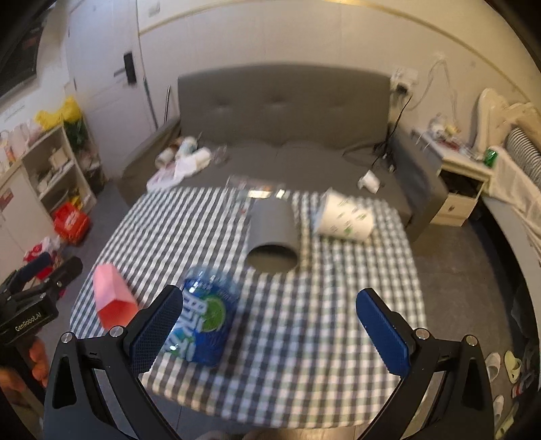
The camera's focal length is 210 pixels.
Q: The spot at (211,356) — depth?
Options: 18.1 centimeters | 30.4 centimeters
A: 18.1 centimeters
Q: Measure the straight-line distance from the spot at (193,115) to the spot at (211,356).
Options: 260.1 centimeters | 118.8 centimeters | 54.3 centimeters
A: 118.8 centimeters
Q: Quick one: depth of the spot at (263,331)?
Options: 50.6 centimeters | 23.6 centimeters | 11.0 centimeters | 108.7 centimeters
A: 23.6 centimeters
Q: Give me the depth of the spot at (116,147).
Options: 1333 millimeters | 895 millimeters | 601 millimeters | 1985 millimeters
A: 1333 millimeters
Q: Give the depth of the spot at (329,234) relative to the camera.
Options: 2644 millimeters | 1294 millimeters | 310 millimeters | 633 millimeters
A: 310 millimeters
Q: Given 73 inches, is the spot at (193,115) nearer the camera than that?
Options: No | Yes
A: Yes
